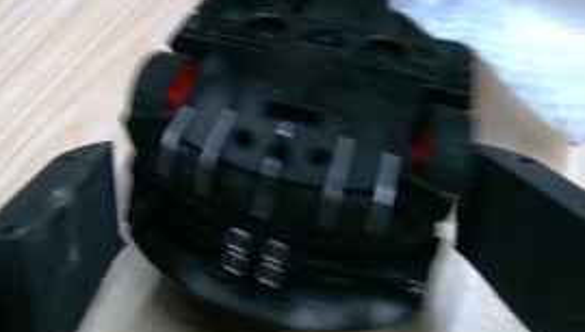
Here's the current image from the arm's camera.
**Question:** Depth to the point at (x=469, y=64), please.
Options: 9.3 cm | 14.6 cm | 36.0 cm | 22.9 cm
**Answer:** 9.3 cm

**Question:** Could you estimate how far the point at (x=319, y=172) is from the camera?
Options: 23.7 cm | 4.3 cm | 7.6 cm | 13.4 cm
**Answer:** 7.6 cm

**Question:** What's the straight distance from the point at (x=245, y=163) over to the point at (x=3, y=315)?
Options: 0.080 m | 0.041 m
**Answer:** 0.041 m

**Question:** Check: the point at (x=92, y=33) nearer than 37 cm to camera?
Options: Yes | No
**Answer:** Yes

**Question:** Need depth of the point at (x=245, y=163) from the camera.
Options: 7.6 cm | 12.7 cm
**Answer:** 7.6 cm

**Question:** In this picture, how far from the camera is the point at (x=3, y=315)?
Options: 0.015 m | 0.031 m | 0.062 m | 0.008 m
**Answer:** 0.062 m

